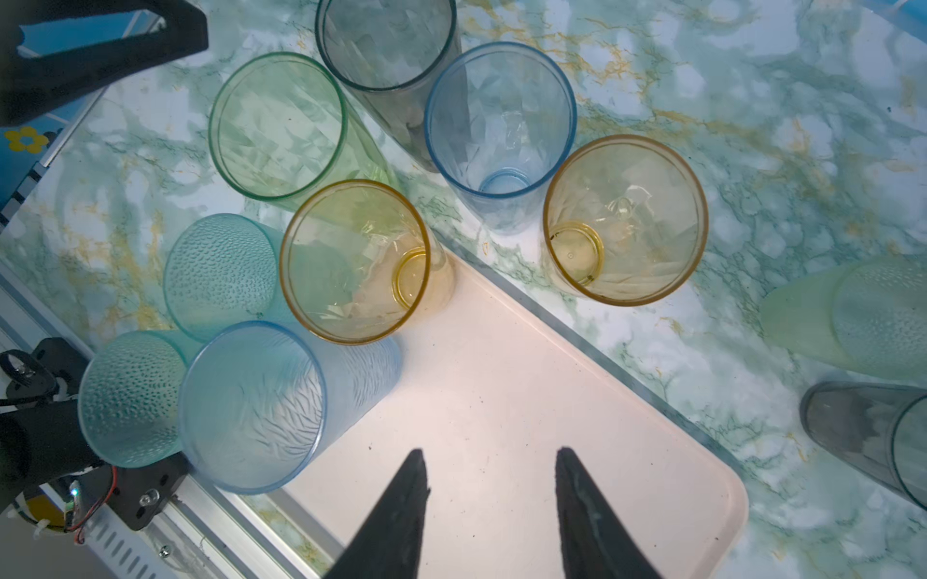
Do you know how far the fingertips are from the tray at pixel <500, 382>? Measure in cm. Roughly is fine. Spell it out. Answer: twenty-one centimetres
